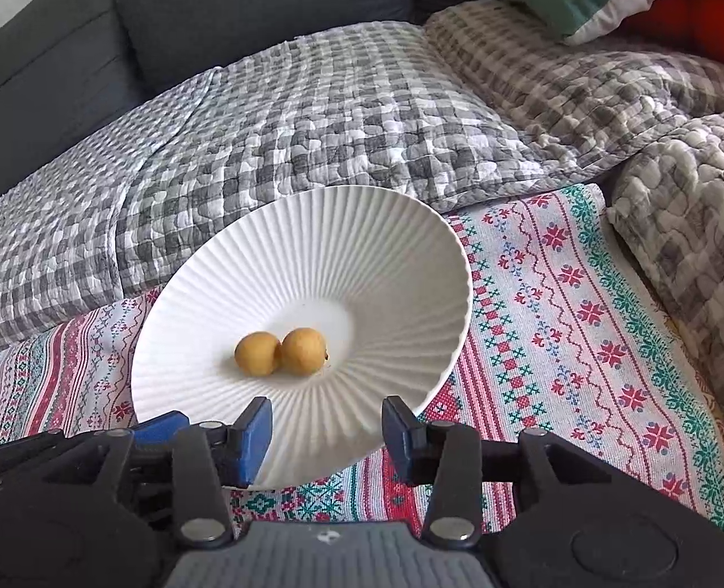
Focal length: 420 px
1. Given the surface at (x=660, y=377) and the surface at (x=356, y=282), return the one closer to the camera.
the surface at (x=660, y=377)
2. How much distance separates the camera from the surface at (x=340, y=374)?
23.1 cm
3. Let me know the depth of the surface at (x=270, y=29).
61.2 cm
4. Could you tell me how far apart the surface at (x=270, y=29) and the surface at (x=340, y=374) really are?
64.5 cm
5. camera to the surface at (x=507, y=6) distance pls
49.8 cm
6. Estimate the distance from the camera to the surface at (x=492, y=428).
19.2 cm
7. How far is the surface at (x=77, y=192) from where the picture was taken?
43.4 cm
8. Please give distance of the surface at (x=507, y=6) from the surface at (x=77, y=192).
65.5 cm
